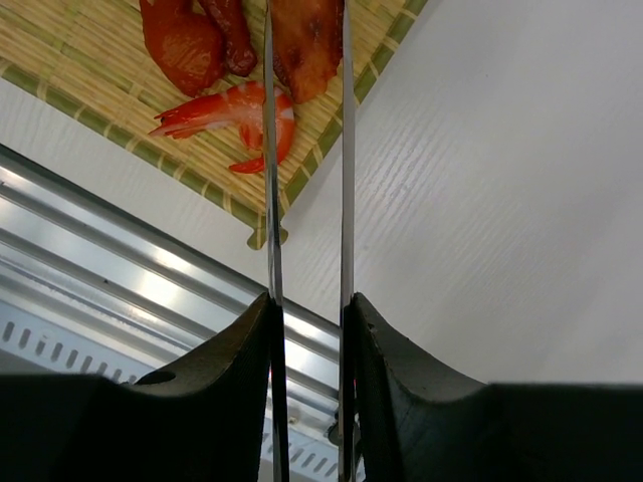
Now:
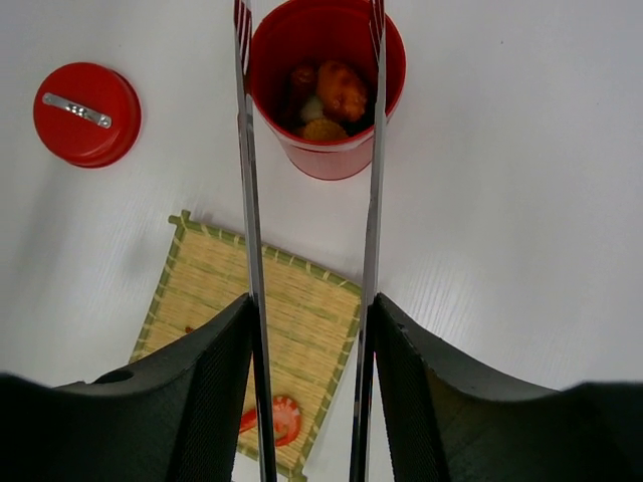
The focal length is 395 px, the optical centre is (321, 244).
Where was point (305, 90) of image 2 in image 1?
out of view
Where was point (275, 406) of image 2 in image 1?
[250, 95]
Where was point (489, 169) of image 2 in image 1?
out of view
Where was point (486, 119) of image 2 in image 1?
out of view
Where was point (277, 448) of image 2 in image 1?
[242, 177]
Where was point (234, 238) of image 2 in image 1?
out of view
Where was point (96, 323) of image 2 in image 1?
out of view
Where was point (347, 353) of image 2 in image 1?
[411, 17]
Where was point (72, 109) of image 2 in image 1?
out of view
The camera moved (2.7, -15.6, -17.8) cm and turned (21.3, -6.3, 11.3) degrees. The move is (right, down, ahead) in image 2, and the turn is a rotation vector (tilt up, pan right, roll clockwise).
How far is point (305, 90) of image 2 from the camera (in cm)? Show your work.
Match in image 1: out of view, so can't triangulate
Estimated depth ~ 35.6 cm
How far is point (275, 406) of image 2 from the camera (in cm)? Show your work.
Match in image 1: (250, 95)
Lens distortion: small
Without the rotation = (250, 95) rotated by (-21.3, 6.3, -11.3) degrees = (285, 260)
Disparity in y = 260 - 406 = -146 px
Pixels from centre = 260 - 244 = 16 px
Depth = (focal length * move down - pixels from centre * move ahead) / disparity = (395 * (-15.6) - 16 * (-17.8)) / (-146) = (-6162 - (-284.8)) / (-146) = -5877.2 / (-146) = 40.3 cm
